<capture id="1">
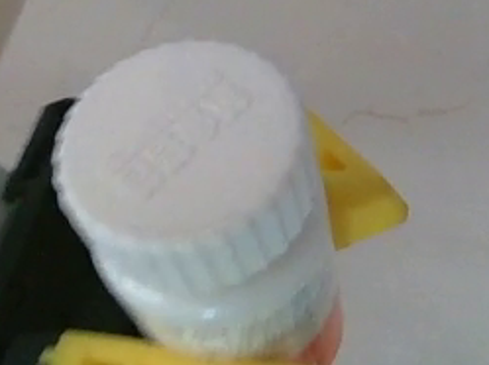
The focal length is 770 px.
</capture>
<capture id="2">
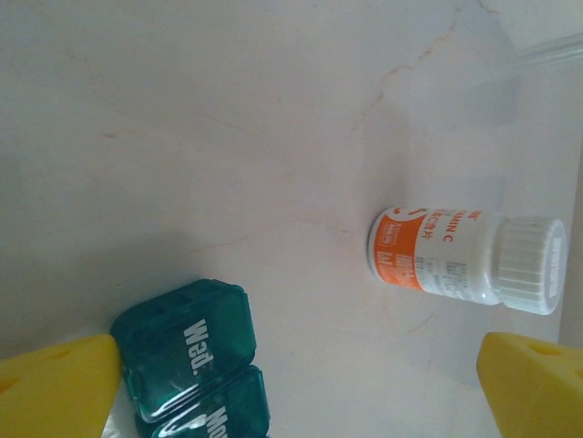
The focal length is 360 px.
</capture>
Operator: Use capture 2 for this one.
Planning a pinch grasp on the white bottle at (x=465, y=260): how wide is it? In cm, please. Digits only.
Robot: 4.2
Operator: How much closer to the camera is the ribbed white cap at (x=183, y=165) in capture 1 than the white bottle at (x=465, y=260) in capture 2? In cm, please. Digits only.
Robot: 3.8
